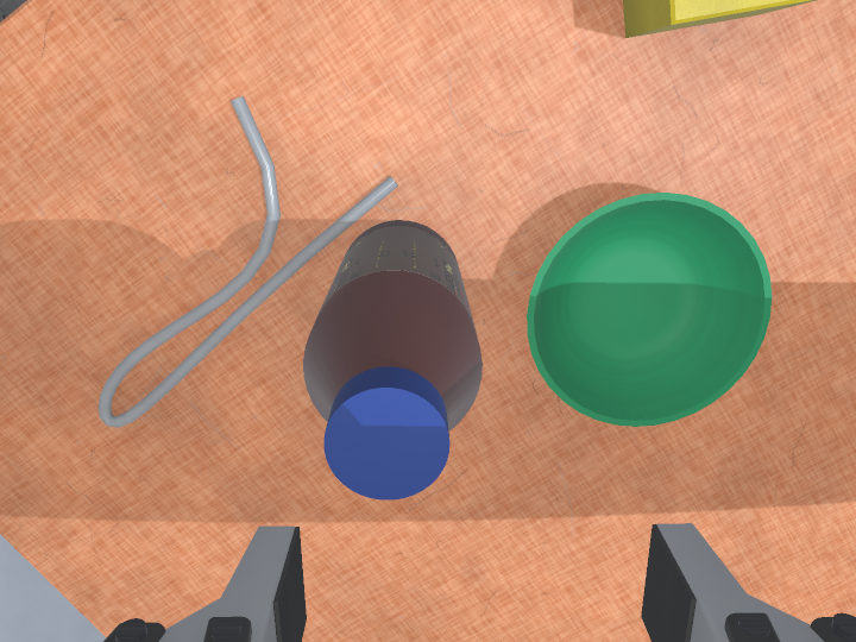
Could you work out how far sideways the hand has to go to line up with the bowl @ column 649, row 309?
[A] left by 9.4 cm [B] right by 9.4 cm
B

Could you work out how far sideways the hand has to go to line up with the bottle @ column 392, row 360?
left by 1.9 cm

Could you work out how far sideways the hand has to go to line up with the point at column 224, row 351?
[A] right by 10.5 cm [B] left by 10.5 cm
B

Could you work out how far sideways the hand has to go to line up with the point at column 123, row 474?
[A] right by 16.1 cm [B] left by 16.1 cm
B

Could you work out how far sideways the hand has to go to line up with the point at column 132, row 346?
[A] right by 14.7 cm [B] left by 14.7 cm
B

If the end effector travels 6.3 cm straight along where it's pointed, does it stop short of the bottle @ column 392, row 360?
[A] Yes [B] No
B

